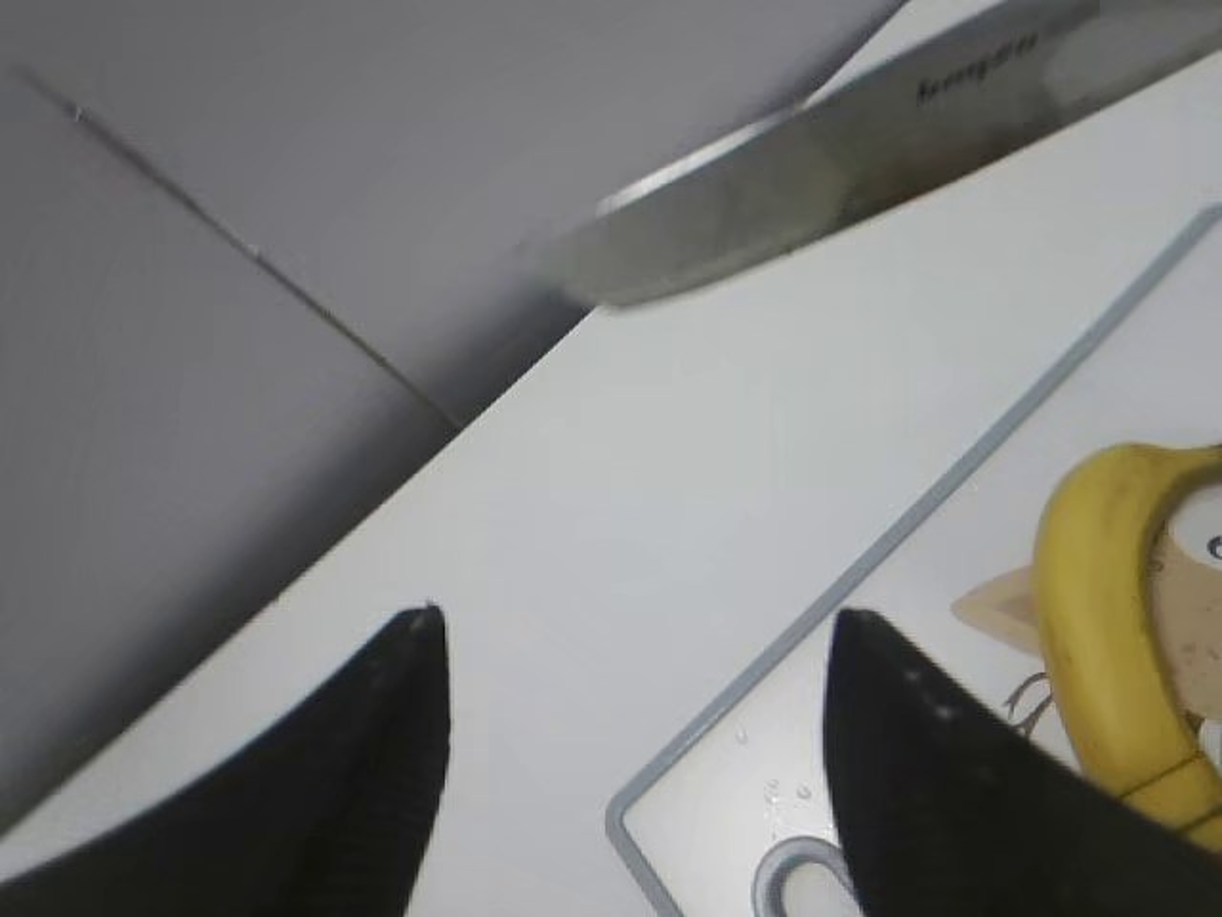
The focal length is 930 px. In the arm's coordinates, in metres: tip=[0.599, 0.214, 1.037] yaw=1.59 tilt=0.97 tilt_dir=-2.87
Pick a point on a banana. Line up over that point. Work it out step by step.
Banana: pixel (1104, 514)
Spot straight below the gripper: (883, 905)
Gap right in the image ≈ 0.096 m
Gap up in the image ≈ 0.116 m
Image right, in the arm's axes = (cos(yaw), sin(yaw)) = (cos(1.59), sin(1.59)) = (-0.019, 1.000)
Image up, in the arm's axes = (-sin(yaw), cos(yaw)) = (-1.000, -0.019)
Move = gap right × image right + gap up × image up = 0.096 × (-0.019, 1.000) + 0.116 × (-1.000, -0.019) = (-0.118, 0.094) m
Target = tip + move = (0.599, 0.214) + (-0.118, 0.094) = (0.481, 0.308) m
Length of the move = √((-0.118)² + 0.094²) = 0.151 m
Already lined up (within 0.02 m)? 0.151 ≥ 0.02, so no
